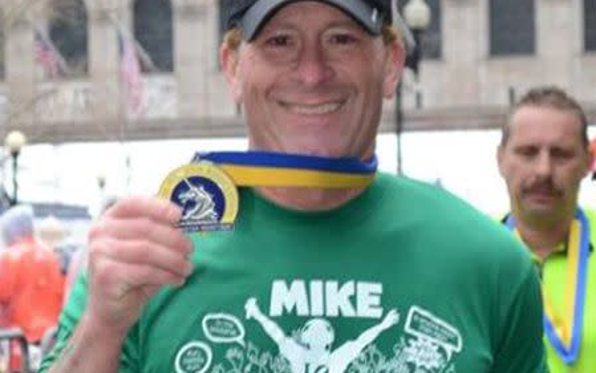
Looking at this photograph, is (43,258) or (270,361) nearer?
(270,361)

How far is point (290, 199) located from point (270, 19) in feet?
0.88

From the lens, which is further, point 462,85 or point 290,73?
point 462,85

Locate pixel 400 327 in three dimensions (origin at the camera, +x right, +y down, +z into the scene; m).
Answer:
(0.15, 0.20, 2.26)

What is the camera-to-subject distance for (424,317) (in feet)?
7.47

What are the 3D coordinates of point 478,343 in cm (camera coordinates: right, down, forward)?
(27, 23, 233)

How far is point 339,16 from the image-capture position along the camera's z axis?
7.57 ft

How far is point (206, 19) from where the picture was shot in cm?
4277

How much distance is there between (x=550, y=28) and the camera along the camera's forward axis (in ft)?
134

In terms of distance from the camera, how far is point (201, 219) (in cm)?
202

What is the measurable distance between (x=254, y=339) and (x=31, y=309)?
10791 millimetres

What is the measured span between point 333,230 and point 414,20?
21079mm

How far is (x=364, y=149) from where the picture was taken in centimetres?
237

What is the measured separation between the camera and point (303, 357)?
2.23 metres

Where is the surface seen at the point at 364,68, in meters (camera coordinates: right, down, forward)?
(0.10, -0.18, 2.34)

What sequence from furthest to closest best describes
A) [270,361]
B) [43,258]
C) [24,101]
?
[24,101]
[43,258]
[270,361]

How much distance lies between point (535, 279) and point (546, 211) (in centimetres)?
196

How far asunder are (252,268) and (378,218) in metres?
0.22

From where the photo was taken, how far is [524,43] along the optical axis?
1630 inches

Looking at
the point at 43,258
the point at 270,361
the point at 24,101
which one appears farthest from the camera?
the point at 24,101

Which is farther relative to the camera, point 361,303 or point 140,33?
point 140,33

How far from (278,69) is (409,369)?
482mm

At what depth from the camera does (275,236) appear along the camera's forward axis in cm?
229
